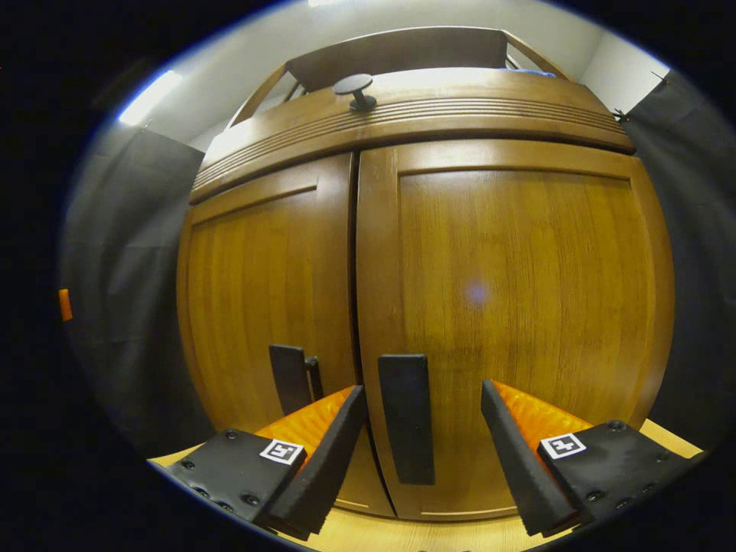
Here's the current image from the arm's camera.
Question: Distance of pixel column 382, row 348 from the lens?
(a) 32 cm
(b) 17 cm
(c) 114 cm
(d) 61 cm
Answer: (b)

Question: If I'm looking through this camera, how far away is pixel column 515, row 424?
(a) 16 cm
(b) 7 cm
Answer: (b)

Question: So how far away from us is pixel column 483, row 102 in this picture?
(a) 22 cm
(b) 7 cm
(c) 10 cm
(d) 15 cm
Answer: (d)

